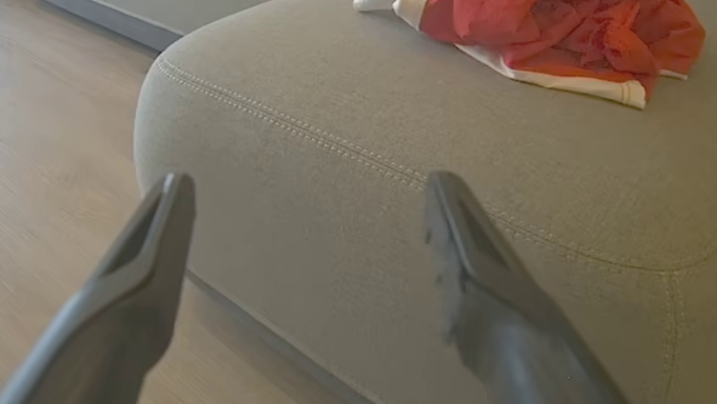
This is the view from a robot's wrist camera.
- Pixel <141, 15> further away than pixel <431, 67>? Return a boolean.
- true
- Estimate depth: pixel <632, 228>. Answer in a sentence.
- Pixel <632, 228> is at a depth of 39.3 cm.
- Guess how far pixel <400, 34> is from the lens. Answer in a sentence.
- The distance between the lens and pixel <400, 34> is 55.7 cm.
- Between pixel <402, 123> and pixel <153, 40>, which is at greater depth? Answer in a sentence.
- Looking at pixel <402, 123> and pixel <153, 40>, the one further back is pixel <153, 40>.
